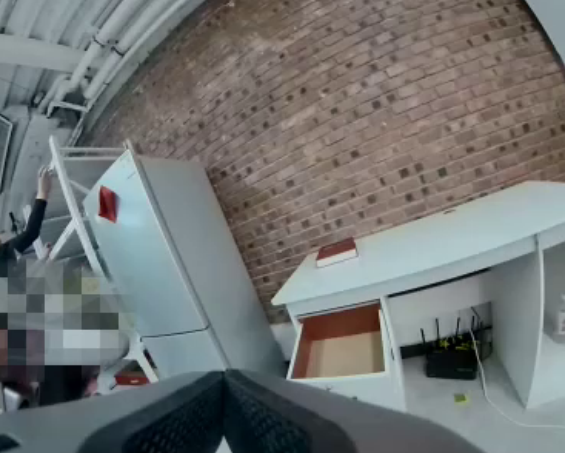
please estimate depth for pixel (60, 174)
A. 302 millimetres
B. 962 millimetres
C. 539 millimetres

B

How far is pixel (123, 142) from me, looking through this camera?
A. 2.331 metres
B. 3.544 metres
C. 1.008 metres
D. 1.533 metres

D

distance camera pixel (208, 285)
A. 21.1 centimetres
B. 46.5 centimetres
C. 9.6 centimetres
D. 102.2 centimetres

D

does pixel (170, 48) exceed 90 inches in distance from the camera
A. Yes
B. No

B

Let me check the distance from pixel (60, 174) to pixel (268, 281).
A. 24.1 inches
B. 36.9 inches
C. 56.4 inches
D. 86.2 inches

C

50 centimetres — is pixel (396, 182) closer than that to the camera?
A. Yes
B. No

B

